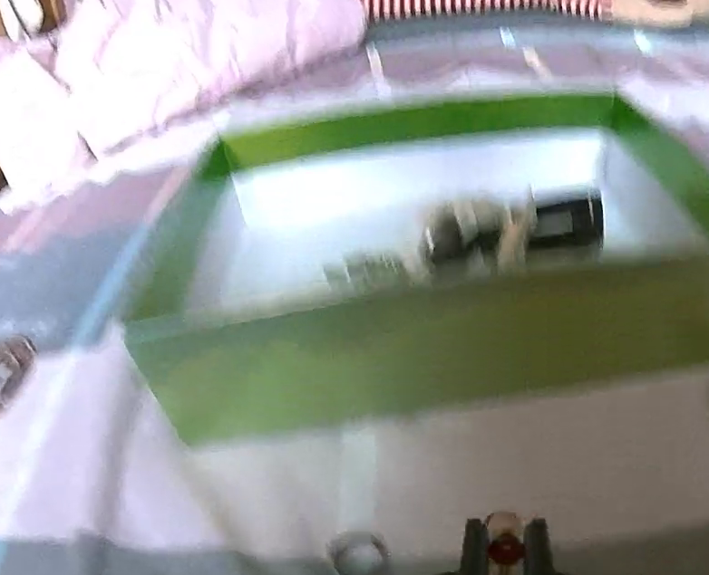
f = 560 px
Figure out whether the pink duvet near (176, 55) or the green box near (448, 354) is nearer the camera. The green box.
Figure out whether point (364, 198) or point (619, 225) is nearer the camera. Point (619, 225).
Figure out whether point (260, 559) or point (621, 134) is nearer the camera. Point (260, 559).
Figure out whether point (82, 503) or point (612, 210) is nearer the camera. Point (82, 503).
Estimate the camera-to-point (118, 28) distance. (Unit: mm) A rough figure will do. 639 mm.
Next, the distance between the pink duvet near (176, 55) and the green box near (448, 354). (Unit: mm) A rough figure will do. 584 mm.
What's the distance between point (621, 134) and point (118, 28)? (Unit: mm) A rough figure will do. 633 mm.
